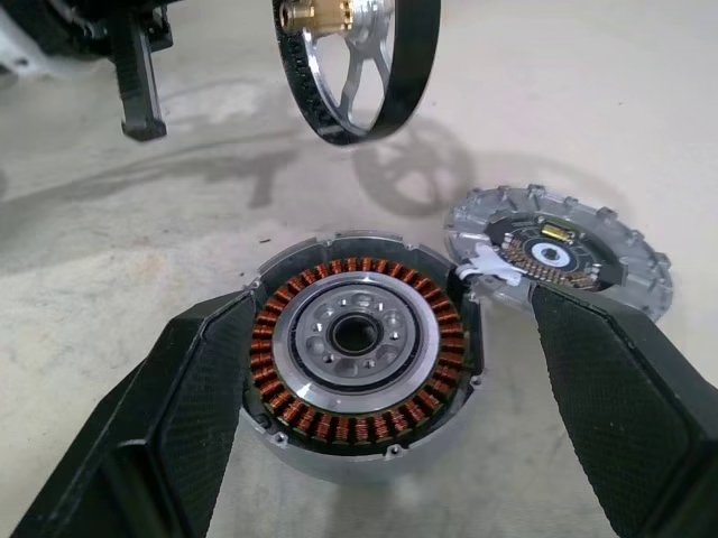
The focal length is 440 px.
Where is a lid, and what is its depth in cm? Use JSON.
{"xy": [558, 254], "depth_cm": 15.7}
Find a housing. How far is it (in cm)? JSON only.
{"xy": [357, 336], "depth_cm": 13.4}
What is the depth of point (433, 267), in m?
0.149
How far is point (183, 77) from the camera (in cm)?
28.1
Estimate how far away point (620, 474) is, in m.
0.069
